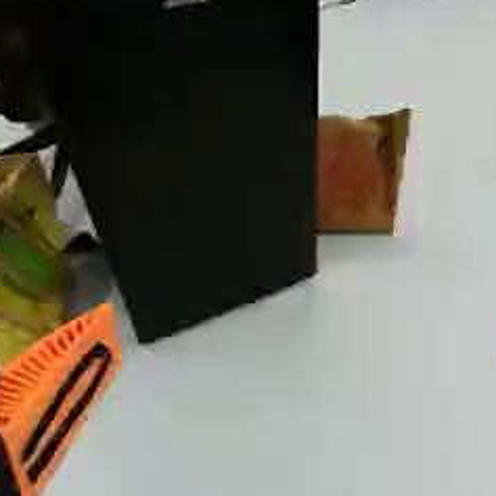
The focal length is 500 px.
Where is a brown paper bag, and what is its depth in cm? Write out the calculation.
Position in the image: (358, 170)
Opposite edges: (364, 118), (364, 233)
Size in pixels = 233 - 118 = 115 px
Actual size ~ 31.8 cm
Distance from the camera = focal length * actual size / size in pixels = 500 * 31.8 / 115 = 138.3 cm
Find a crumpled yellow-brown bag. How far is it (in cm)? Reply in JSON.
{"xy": [13, 258], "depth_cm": 109.3}
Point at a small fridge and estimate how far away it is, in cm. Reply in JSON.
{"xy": [204, 114], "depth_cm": 85.2}
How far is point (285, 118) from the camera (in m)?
0.94
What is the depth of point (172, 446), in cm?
96.5
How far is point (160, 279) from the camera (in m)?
1.03
